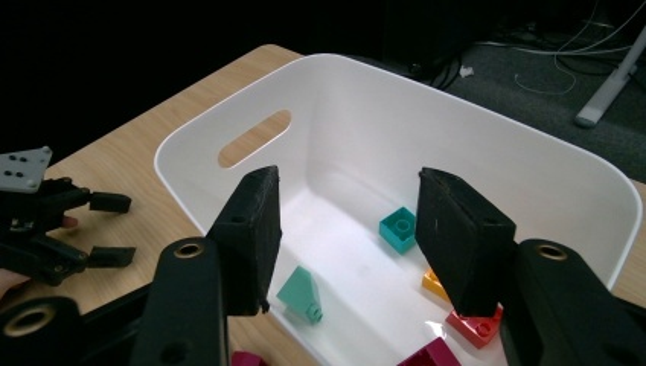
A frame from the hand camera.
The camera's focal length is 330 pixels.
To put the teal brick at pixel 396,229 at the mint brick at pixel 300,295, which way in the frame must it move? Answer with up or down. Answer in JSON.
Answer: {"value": "down"}
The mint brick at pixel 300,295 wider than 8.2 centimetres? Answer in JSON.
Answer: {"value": false}
